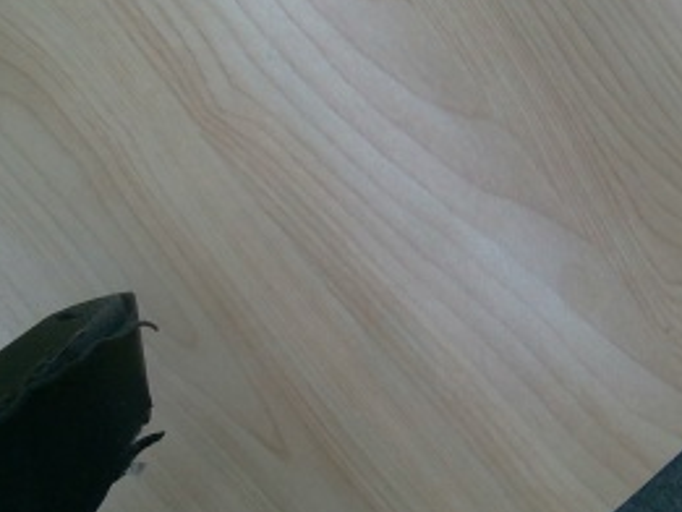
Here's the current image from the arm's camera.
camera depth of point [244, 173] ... 19.4 cm.
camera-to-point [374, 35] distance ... 19.7 cm.
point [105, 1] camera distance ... 19.1 cm.
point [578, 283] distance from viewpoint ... 20.2 cm.
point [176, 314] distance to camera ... 19.3 cm.
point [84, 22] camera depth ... 19.1 cm.
